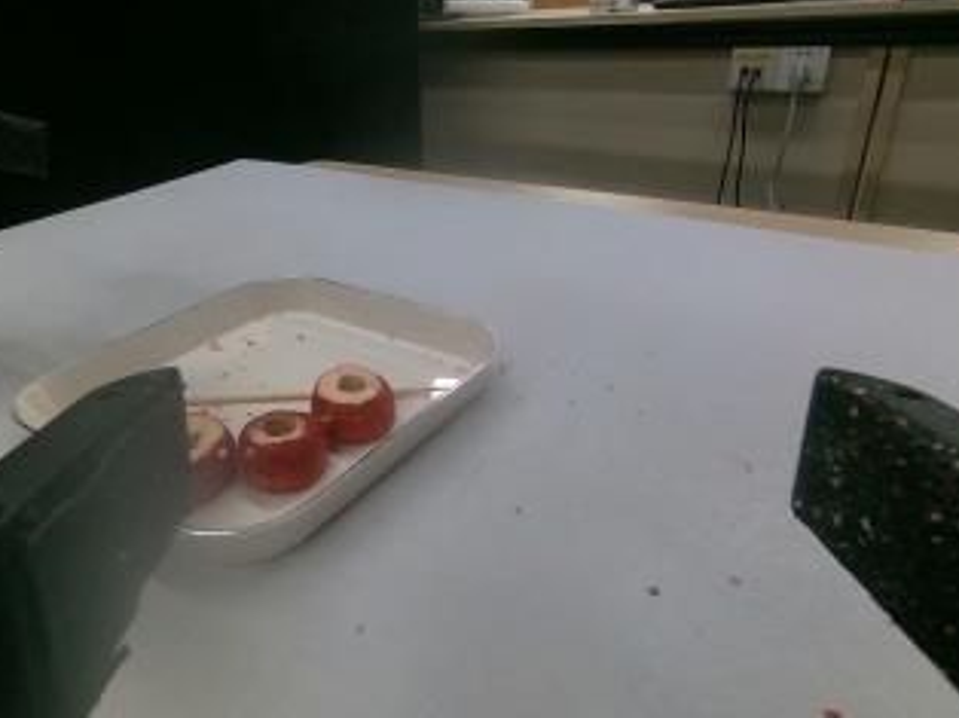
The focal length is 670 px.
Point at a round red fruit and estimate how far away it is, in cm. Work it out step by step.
Position in the image: (285, 444)
Edge pixels: (239, 452), (328, 452)
Apparent size = 328 − 239 = 89 px
Real size ≈ 2.8 cm
Depth = focal length × real size / apparent size = 670 × 2.8 / 89 = 21.1 cm
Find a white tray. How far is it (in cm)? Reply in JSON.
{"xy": [251, 343], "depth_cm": 31.2}
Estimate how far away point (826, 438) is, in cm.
8.2
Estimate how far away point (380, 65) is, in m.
1.348
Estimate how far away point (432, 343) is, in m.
0.295
